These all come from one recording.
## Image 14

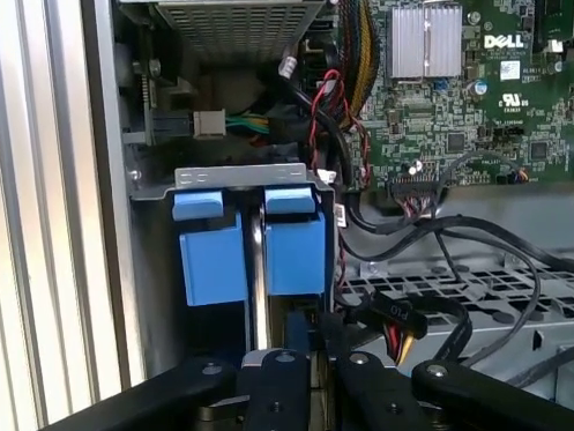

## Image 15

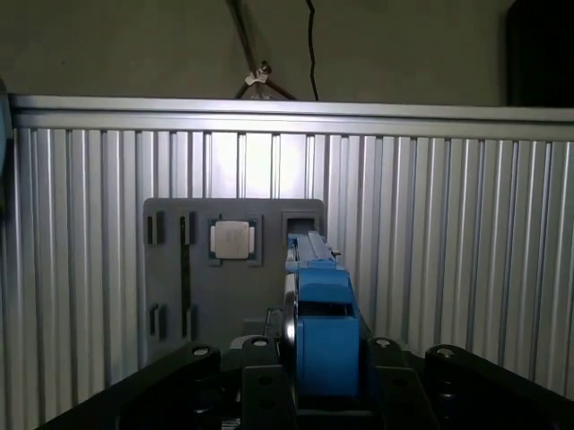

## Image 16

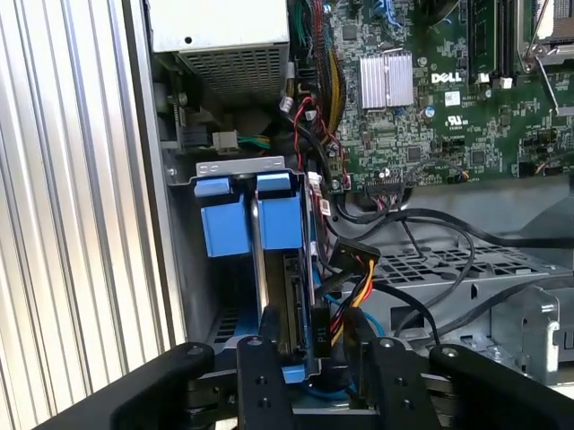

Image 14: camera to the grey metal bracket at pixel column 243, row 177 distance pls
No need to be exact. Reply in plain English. The range from the camera to the grey metal bracket at pixel column 243, row 177 is 156mm.
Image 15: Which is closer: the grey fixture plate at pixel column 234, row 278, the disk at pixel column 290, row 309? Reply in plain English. Of the grey fixture plate at pixel column 234, row 278 and the disk at pixel column 290, row 309, the lower depth value goes to the disk.
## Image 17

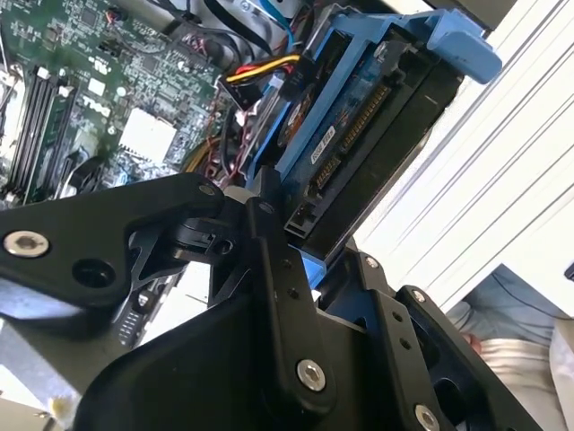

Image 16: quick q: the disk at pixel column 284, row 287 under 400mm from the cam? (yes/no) yes
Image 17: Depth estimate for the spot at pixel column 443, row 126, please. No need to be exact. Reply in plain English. From where the picture was taken, the spot at pixel column 443, row 126 is about 373mm away.
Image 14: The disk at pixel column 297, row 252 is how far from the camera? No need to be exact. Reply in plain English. The distance between the lens and the disk at pixel column 297, row 252 is 163mm.
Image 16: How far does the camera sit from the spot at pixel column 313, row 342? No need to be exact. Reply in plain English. From where the picture was taken, the spot at pixel column 313, row 342 is about 197mm away.
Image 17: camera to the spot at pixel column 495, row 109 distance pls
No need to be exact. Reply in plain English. The z-distance from the camera to the spot at pixel column 495, row 109 is 363mm.
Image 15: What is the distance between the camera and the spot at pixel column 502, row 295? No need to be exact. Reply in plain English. The depth at the spot at pixel column 502, row 295 is 425mm.
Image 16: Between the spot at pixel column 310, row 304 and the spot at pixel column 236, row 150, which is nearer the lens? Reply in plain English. From the camera's viewpoint, the closer of the spot at pixel column 236, row 150 and the spot at pixel column 310, row 304 is the spot at pixel column 310, row 304.
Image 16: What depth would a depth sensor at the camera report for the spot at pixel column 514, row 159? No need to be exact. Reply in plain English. The distance between the lens and the spot at pixel column 514, row 159 is 318mm.
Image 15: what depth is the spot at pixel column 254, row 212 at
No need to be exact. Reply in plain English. The distance from the camera to the spot at pixel column 254, row 212 comes out to 402mm.
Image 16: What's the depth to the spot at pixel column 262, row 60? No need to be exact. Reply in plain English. The spot at pixel column 262, row 60 has a depth from the camera of 182mm.
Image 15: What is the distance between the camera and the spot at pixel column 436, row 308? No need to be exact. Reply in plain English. The z-distance from the camera to the spot at pixel column 436, row 308 is 424mm.
